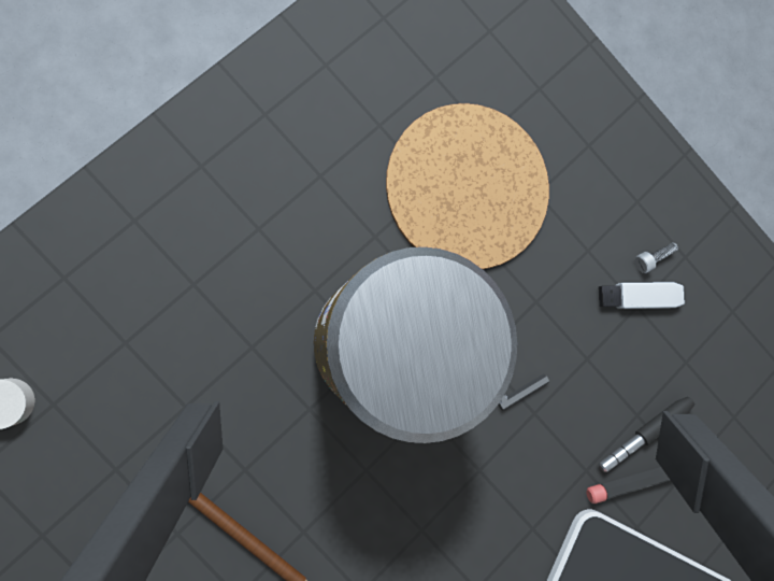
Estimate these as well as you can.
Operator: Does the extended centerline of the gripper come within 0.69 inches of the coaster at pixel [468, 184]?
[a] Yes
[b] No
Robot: [b]
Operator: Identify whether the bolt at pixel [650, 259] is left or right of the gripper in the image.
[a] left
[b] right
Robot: [b]
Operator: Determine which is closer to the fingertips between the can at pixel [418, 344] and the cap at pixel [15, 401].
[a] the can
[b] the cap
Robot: [a]
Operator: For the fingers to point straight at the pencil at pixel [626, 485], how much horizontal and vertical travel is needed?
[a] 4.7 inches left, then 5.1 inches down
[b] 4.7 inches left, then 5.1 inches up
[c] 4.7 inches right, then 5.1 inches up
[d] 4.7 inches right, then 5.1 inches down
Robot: [d]
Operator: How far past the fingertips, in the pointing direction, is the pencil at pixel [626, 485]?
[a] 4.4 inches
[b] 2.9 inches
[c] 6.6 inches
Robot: [c]
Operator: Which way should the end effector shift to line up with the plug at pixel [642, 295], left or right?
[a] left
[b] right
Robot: [b]
